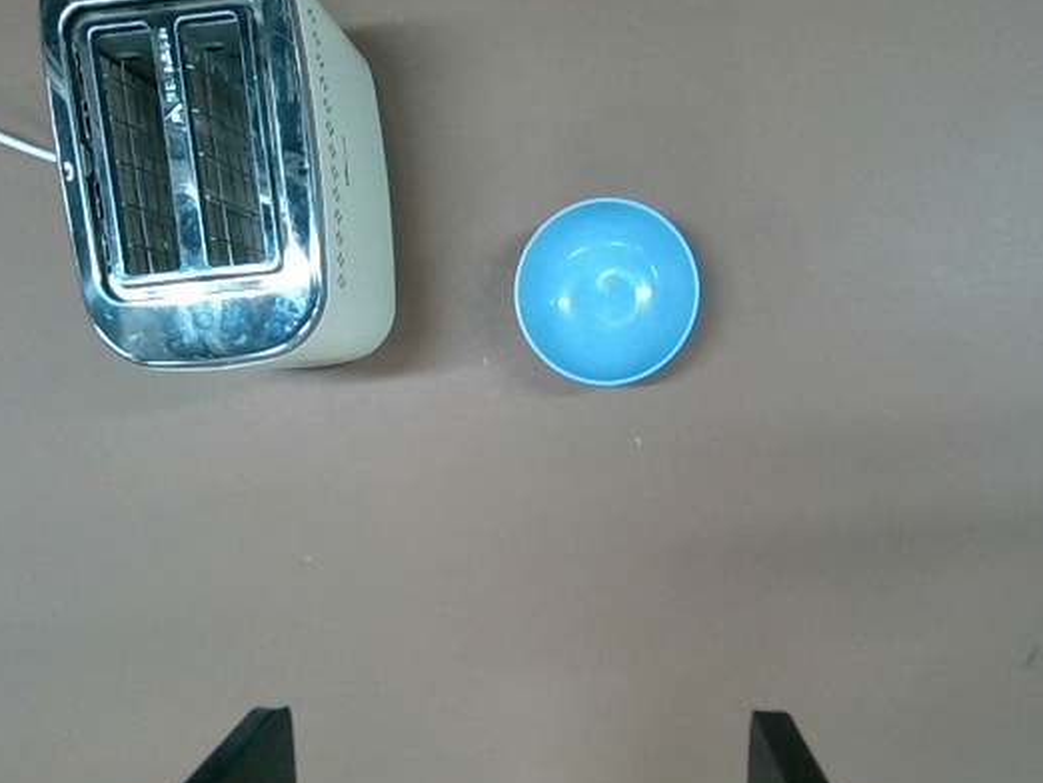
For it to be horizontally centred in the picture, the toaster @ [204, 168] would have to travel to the right.
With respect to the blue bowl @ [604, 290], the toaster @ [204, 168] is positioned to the left in the frame.
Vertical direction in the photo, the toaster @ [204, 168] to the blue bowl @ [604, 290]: down.
